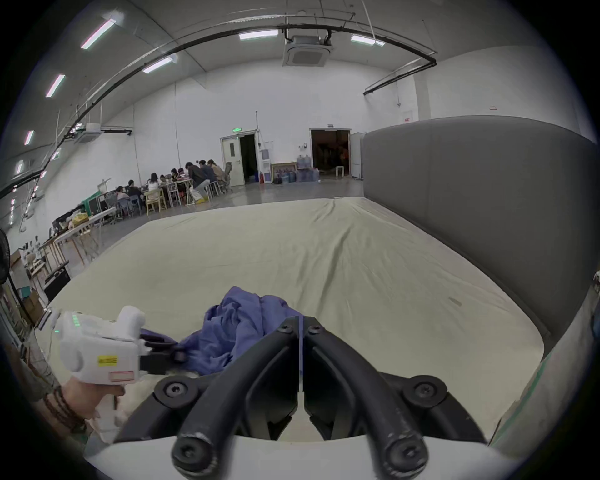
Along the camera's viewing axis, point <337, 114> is 5.81 m out.
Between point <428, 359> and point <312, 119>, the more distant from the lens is point <312, 119>.
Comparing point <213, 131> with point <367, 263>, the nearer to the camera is point <367, 263>.
